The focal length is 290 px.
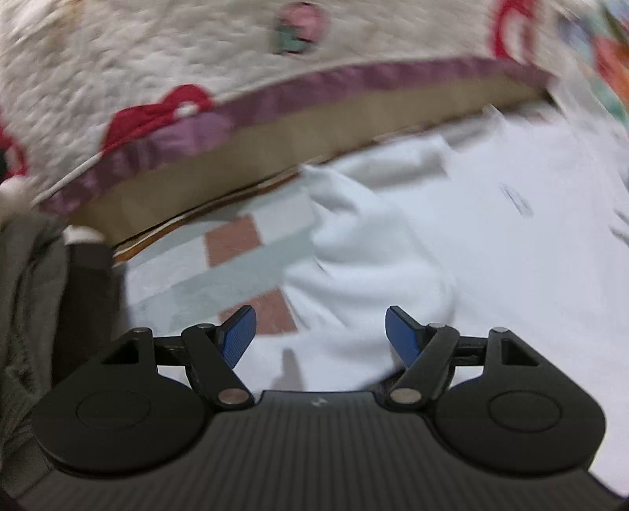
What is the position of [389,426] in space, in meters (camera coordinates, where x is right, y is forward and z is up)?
(0.015, 0.051, -0.038)

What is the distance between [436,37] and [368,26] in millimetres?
112

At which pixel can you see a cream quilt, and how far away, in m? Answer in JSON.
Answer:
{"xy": [157, 59], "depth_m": 0.221}

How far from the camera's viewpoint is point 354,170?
335mm

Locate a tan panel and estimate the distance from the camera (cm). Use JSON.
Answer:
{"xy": [315, 129], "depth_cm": 37.2}

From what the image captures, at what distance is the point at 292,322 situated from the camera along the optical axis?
231 mm

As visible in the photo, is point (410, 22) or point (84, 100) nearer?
point (84, 100)

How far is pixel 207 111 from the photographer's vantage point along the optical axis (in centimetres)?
26.2

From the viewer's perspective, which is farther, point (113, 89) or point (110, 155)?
point (110, 155)

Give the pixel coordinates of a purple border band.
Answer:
(354,80)

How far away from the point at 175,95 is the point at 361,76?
0.230 meters

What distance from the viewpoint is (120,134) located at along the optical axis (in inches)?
9.91

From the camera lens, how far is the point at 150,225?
1.190ft

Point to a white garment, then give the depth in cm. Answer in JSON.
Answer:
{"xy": [491, 252], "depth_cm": 23.2}

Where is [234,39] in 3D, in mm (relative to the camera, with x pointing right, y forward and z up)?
(-91, 253, 219)

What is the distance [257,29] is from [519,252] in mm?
352

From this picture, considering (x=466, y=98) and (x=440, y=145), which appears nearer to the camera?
(x=440, y=145)

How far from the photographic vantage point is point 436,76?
36.4 centimetres

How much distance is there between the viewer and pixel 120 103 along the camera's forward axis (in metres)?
0.230

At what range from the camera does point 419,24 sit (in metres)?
0.302

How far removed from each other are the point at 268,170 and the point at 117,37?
10.46 inches
